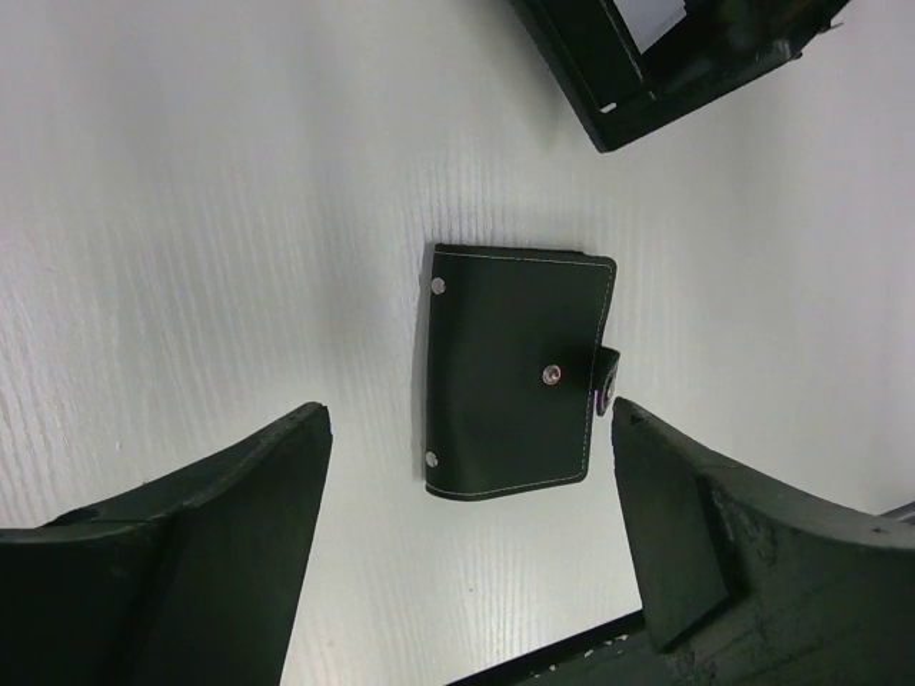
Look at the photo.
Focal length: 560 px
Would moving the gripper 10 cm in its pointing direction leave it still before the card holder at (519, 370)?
No
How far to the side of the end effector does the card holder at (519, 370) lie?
Right: 2.2 cm
